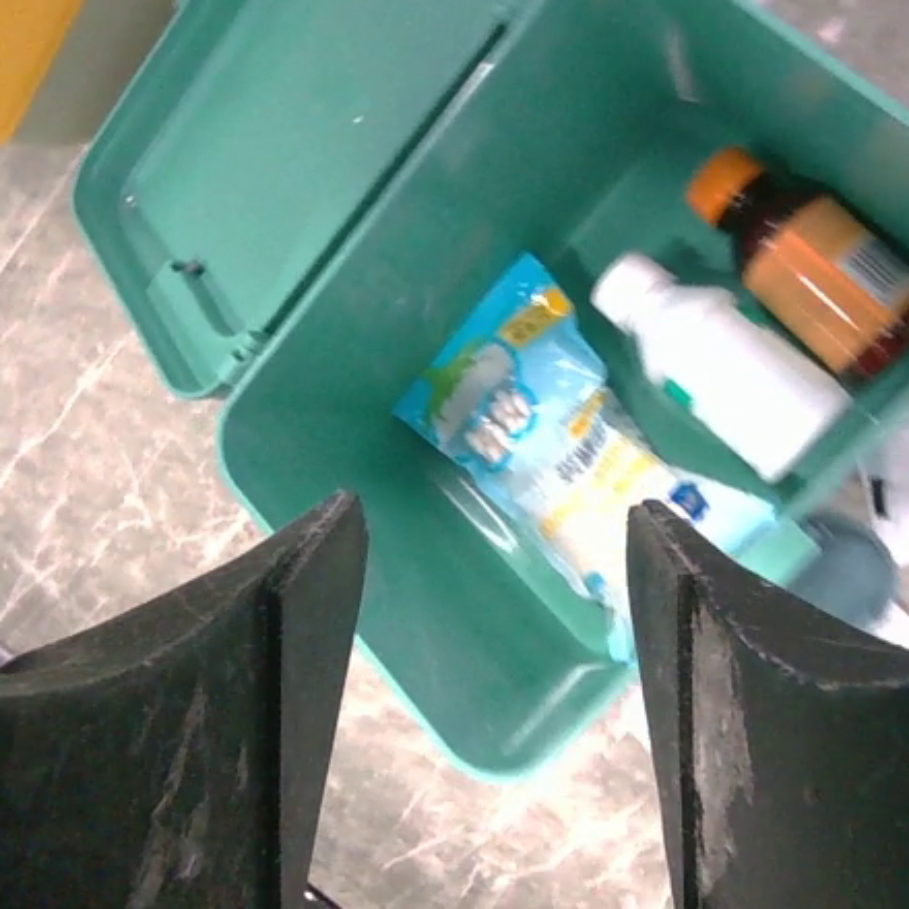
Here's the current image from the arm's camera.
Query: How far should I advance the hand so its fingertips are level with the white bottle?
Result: ~10.5 cm.
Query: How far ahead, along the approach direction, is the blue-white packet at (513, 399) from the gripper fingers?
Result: ~14.1 cm.
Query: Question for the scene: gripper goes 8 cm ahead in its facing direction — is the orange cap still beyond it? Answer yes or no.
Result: Yes.
